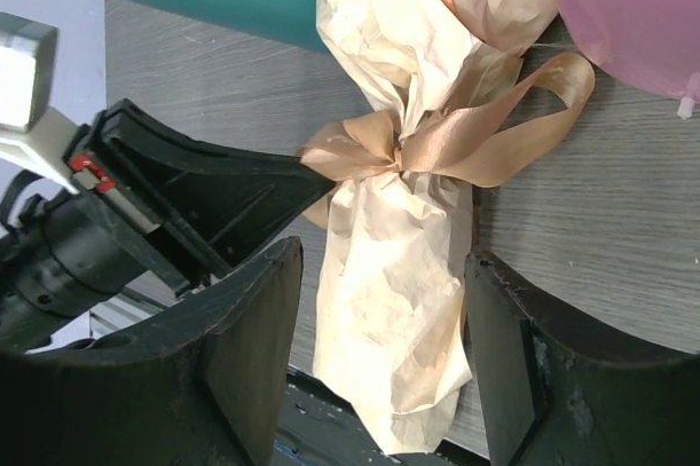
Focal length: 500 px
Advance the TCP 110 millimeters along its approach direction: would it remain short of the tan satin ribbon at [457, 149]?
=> no
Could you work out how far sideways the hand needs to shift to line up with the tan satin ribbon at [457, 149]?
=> right: 31 millimeters
